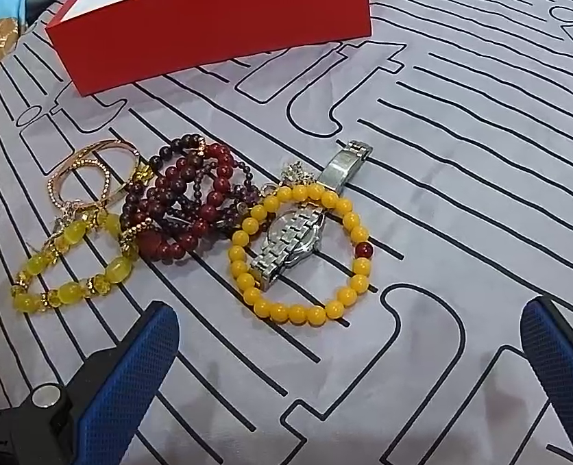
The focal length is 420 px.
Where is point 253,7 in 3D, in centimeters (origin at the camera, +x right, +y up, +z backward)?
(-2.5, 14.2, -24.4)

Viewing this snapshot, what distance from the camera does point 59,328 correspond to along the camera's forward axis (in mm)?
191

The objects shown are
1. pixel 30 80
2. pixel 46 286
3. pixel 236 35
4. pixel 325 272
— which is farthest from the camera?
pixel 30 80

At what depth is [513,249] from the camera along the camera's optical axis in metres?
0.164

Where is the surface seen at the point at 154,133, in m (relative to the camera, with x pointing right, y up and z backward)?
(-0.084, 0.060, -0.253)

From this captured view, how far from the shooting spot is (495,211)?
0.577 ft

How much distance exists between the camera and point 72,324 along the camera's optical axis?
191 mm

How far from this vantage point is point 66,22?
0.789 feet

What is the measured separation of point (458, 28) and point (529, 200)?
5.97 inches

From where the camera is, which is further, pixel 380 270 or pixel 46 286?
pixel 46 286

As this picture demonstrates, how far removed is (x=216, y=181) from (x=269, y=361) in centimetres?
8.6

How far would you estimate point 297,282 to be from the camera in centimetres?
18.0

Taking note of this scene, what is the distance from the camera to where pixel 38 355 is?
7.23 inches

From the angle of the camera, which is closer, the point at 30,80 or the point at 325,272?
the point at 325,272

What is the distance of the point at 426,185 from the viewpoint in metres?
0.192

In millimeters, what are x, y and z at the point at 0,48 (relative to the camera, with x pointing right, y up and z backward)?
(-403, 230, -442)

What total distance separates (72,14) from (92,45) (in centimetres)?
5.5

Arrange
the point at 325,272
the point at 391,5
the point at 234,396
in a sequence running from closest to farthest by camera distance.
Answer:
the point at 234,396 → the point at 325,272 → the point at 391,5

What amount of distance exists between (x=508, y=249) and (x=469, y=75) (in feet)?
0.393

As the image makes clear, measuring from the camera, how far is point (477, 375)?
0.141m

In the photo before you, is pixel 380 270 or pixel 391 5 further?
pixel 391 5

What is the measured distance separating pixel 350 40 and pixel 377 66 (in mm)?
36

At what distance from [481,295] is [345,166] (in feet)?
0.291
